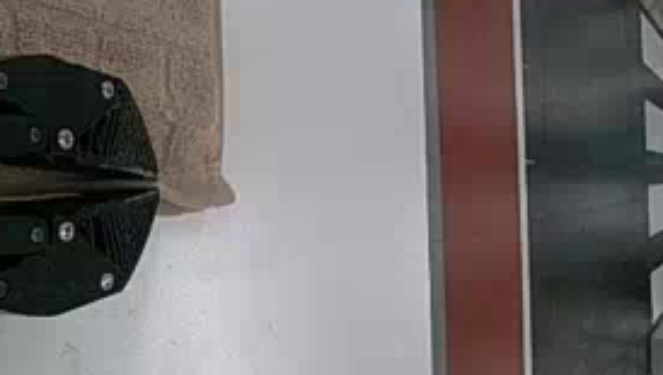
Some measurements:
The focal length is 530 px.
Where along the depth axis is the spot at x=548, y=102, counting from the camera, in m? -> 3.200 m
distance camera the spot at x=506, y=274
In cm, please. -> 265.2 cm
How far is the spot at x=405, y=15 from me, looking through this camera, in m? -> 0.379 m
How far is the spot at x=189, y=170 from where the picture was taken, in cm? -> 23.9 cm
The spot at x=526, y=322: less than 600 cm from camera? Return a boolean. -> true
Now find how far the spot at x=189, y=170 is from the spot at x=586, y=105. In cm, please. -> 415.7 cm
